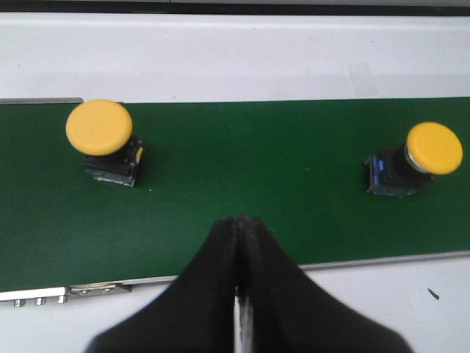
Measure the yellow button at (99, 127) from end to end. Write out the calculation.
Actual size ≈ 3.8 cm
Opposite edges: (99, 100), (99, 155)
Apparent size = 155 - 100 = 55 px
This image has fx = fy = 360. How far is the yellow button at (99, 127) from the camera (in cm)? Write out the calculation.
Depth = focal length · actual size / apparent size = 360 · 3.8 / 55 = 24.9 cm
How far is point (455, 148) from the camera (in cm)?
26.0
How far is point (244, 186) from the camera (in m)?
0.307
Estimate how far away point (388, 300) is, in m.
0.358
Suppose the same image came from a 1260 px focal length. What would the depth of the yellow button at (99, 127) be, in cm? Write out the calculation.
Depth = focal length · actual size / apparent size = 1260 · 3.8 / 55 = 87.1 cm
